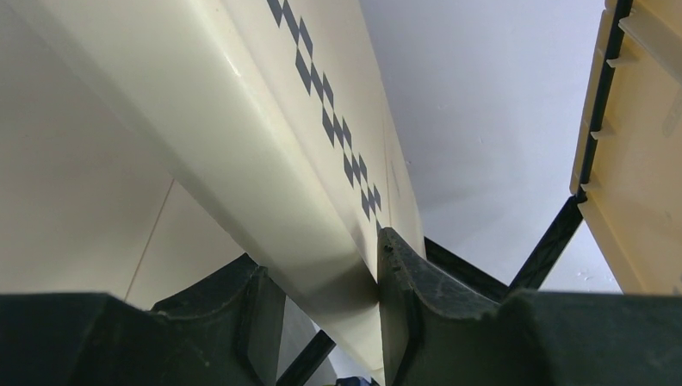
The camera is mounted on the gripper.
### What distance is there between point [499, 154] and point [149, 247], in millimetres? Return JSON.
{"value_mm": 441}

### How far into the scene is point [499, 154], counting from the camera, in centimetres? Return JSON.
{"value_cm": 51.3}

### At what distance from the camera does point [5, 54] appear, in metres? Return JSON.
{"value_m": 0.230}

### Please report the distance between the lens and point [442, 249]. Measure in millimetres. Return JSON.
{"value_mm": 474}

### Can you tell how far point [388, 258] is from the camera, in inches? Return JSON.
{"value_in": 4.3}

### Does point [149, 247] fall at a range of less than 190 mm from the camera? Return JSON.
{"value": false}

